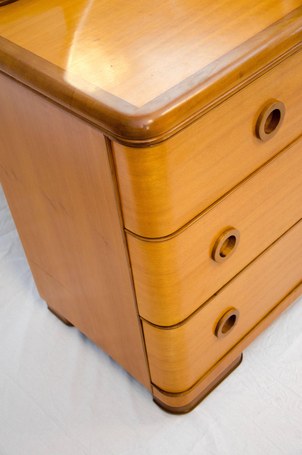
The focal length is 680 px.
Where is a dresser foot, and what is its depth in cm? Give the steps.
Position in the image: (200, 395)
Edge pixels: (166, 411), (241, 360)
Size in the image = √((241 − 166)² + (411 − 360)²) = 91 px
Physical size ≈ 19.8 cm
Depth = focal length × physical size ÷ size in the image = 680 × 19.8 ÷ 91 = 148.0 cm
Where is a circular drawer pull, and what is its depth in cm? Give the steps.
Position in the image: (270, 120)
Edge pixels: (261, 139), (279, 101)
Size in the image = √((279 − 261)² + (139 − 101)²) = 42 px
Physical size ≈ 7.1 cm
Depth = focal length × physical size ÷ size in the image = 680 × 7.1 ÷ 42 = 115.0 cm
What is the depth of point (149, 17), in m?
1.15
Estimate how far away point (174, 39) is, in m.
1.09
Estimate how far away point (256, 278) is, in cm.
139.1
